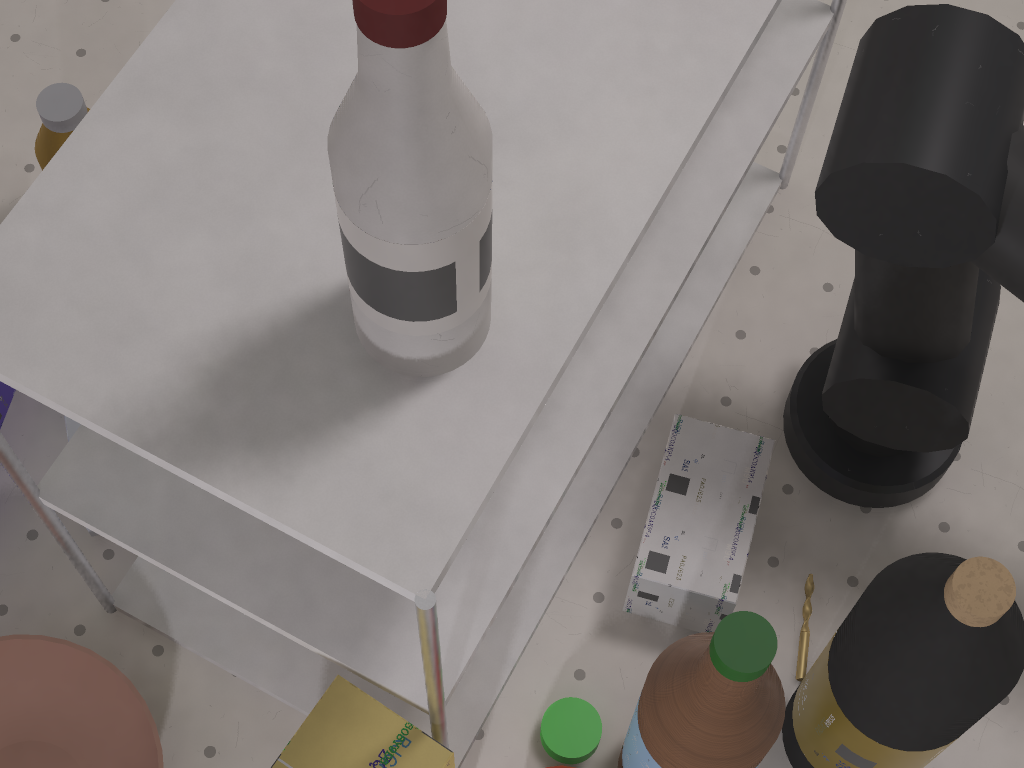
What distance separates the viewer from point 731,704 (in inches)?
32.16

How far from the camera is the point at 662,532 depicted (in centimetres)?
103.1

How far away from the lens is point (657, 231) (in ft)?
3.176

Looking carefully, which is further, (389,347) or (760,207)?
(760,207)

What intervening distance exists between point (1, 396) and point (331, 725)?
1.362 feet

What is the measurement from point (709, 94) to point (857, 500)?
425 mm

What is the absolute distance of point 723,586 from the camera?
101.7 centimetres

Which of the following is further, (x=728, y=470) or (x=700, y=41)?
(x=728, y=470)

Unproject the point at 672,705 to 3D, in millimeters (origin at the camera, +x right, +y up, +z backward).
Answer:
(83, -166, -848)

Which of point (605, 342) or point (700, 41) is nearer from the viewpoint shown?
point (700, 41)

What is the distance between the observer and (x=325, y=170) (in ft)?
2.462

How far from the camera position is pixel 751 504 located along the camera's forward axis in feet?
3.411

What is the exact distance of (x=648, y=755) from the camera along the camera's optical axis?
904mm

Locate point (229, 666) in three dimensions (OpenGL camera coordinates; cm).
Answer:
(-18.2, -18.2, -105.6)

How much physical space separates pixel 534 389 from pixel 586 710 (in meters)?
0.394

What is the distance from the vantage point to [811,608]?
1.087 meters

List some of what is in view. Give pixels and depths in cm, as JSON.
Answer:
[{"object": "cap", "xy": [571, 730], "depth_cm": 103.5}]

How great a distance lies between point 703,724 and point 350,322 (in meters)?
0.287
